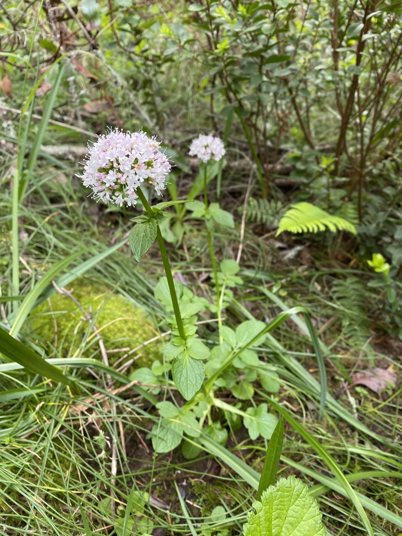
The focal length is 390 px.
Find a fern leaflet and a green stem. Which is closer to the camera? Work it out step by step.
Fern leaflet: pixel (311, 221), depth ≈ 44.4 cm
Green stem: pixel (165, 266), depth ≈ 25.2 cm
Compare the depths: 25.2 < 44.4
Closer: green stem
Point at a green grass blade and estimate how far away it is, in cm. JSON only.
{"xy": [39, 135], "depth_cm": 40.8}
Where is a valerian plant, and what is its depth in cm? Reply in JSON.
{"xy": [184, 306], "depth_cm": 30.4}
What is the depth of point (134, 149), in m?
0.235
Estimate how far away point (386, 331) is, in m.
0.452
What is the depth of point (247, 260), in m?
0.506
